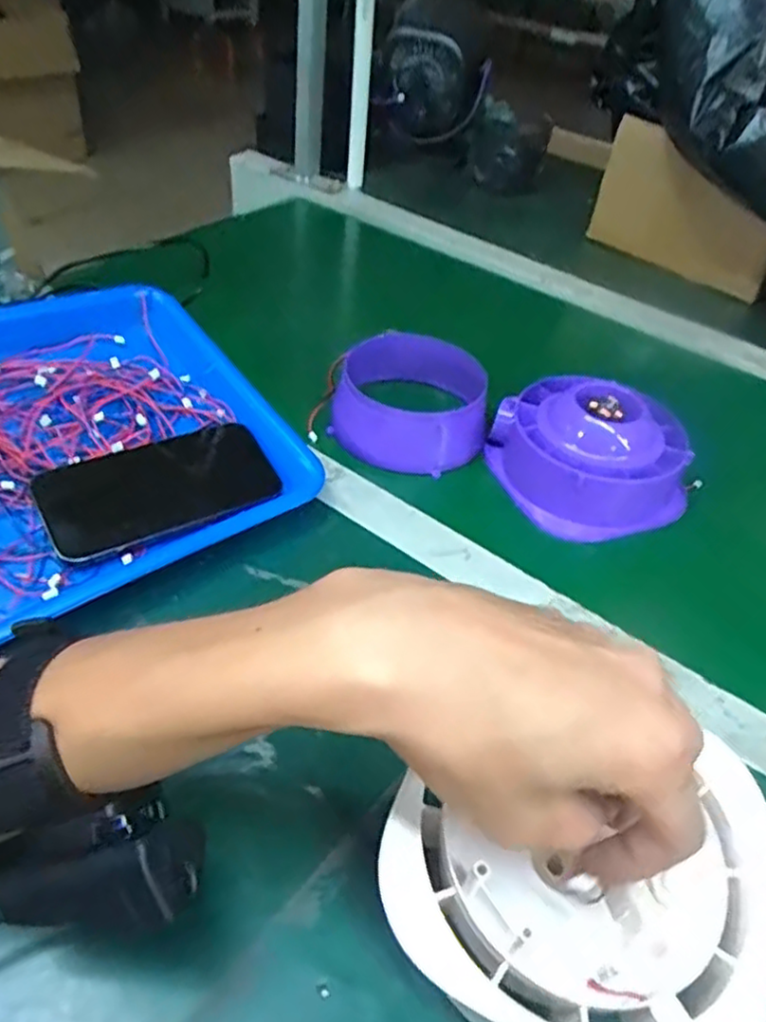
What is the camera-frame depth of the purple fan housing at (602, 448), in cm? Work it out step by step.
Edge pixels: (484, 456), (694, 456)
Actual size parallel to the image plane ≈ 15.8 cm
Size in pixels = 694 − 484 = 210 px
Focal length ≈ 680 px
Distance from the camera = focal length × actual size ÷ size in pixels = 680 × 15.8 ÷ 210 = 51.2 cm
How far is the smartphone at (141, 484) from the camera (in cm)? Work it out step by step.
Edge pixels: (43, 524), (268, 460)
Actual size parallel to the image plane ≈ 14.8 cm
Size in pixels = √((268 − 43)² + (524 − 460)²) = 234 px
Distance from the camera = focal length × actual size ÷ size in pixels = 680 × 14.8 ÷ 234 = 43.0 cm
